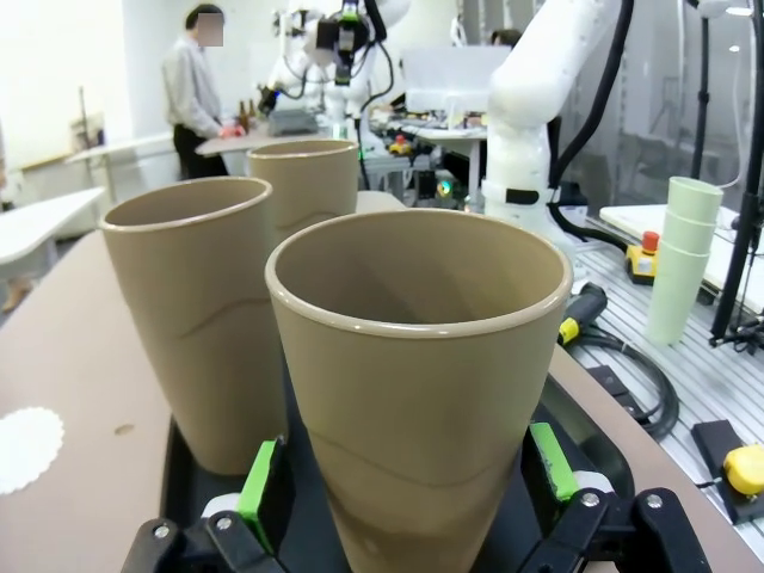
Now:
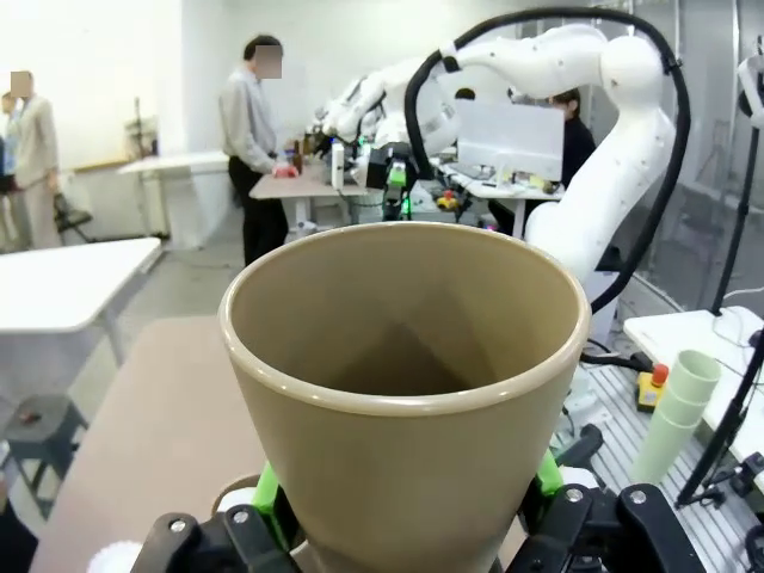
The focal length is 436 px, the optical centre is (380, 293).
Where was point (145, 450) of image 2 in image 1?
[67, 320]
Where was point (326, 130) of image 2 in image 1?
[271, 86]
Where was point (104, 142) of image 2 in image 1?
[50, 141]
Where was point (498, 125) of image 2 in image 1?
[445, 69]
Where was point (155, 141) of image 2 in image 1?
[101, 132]
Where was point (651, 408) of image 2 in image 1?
[648, 279]
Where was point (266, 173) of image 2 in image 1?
[213, 137]
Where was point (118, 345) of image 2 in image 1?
hidden
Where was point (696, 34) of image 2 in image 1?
out of view
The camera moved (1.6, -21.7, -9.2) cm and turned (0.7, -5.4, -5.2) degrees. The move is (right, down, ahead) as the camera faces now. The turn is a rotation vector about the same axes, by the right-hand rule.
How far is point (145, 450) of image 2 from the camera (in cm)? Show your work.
Match in image 1: (67, 320)
Lens distortion: too large to triangulate
Estimated depth ≈ 52.8 cm
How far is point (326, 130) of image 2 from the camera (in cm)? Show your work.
Match in image 1: (271, 86)
Lens distortion: too large to triangulate
Estimated depth ≈ 207.8 cm
